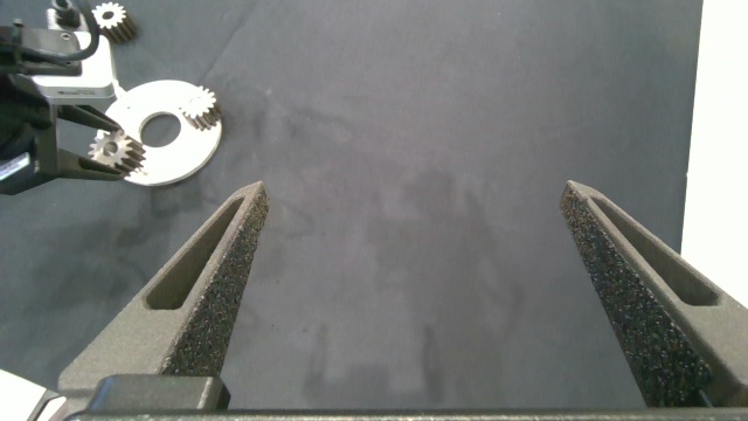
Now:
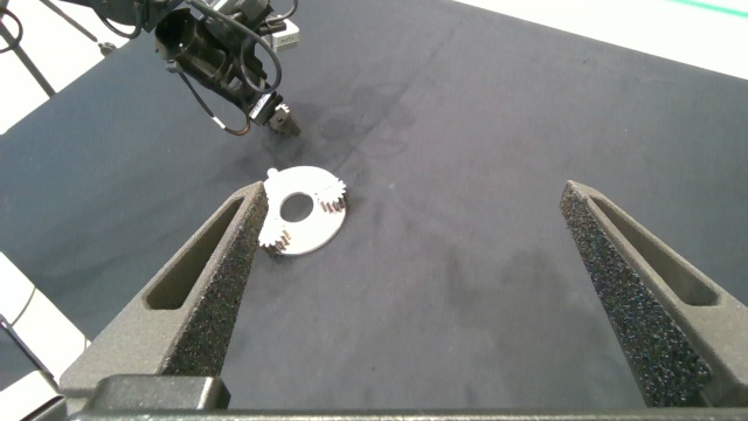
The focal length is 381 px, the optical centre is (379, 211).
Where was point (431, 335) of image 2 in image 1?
[333, 236]
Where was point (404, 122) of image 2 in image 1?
[274, 19]
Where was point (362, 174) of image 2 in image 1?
[233, 81]
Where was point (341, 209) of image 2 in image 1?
[216, 123]
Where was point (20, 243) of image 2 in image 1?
out of view
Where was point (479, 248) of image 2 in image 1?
[371, 144]
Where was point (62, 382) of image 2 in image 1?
on the gripper
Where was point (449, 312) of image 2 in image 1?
[348, 212]
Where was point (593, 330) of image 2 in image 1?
[482, 204]
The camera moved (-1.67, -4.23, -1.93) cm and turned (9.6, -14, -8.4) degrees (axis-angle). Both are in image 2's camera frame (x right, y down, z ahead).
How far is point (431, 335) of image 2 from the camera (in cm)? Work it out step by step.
In image 1: (333, 236)
Lens distortion: small
Without the rotation = (333, 236) rotated by (-9.6, 14, 8.4) degrees = (418, 301)
Disparity in y = 301 - 335 = -34 px
Pixels from centre = 301 - 211 = 90 px
Depth = (focal length * move down - pixels from centre * move ahead) / disparity = (381 * (-4.23) - 90 * (-1.93)) / (-34) = (-1611.63 - (-173.7)) / (-34) = -1437.93 / (-34) = 42.3 cm
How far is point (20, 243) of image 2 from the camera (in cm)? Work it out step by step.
In image 1: out of view, so can't triangulate
Estimated depth: about 56.0 cm
